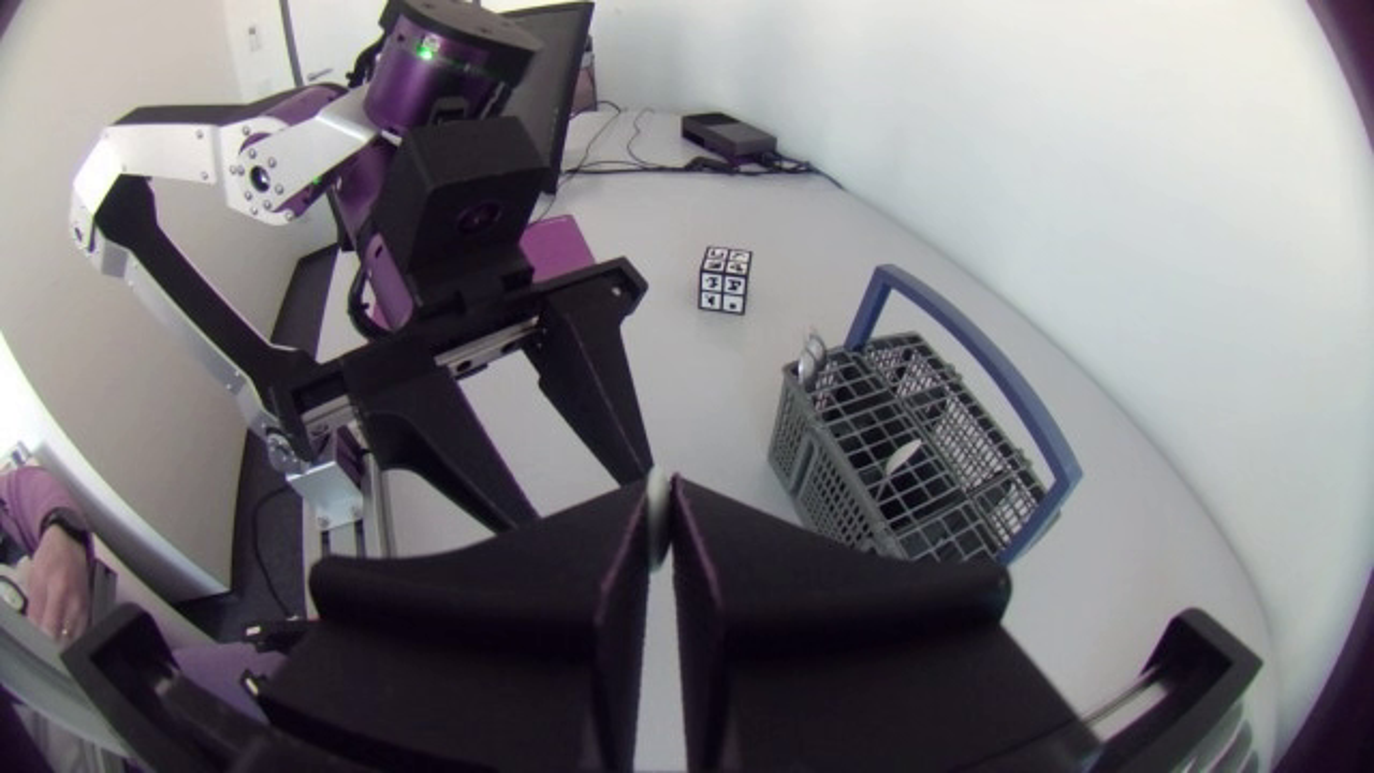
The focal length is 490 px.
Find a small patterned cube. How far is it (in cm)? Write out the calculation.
Pixel: (722, 280)
Endpoints: (720, 310), (727, 248)
Apparent span = sqrt((727 - 720)^2 + (310 - 248)^2) = 62 px
True span: about 8.0 cm
Distance = focal length * true span / apparent span = 490 * 8.0 / 62 = 63.2 cm
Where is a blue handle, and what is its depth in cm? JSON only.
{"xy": [889, 280], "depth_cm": 32.1}
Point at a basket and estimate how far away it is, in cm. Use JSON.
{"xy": [960, 505], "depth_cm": 27.8}
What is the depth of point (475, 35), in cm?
14.3
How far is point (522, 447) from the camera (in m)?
0.475
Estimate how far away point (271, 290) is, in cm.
183.1
